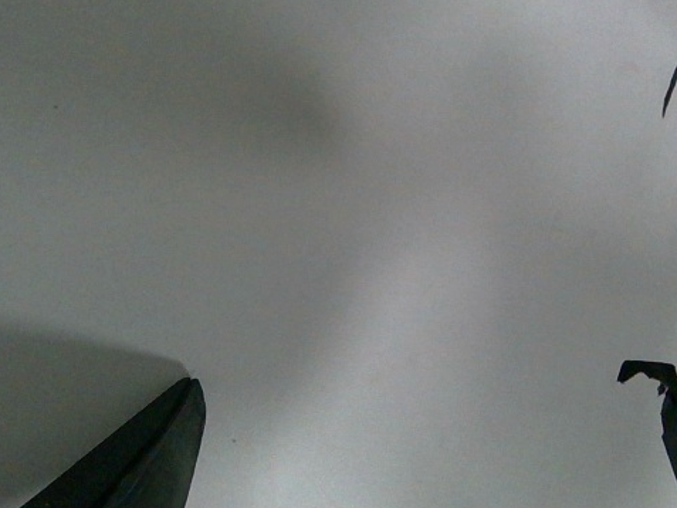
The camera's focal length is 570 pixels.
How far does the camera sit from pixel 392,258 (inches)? 4.8 inches, roughly.
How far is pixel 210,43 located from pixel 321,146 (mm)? ~27 millimetres
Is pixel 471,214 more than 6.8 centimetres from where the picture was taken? yes
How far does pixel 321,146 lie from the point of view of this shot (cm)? 11.0 centimetres, roughly.
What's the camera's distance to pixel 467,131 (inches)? 5.1 inches or so.
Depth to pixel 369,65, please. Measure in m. Estimated at 0.113 metres.
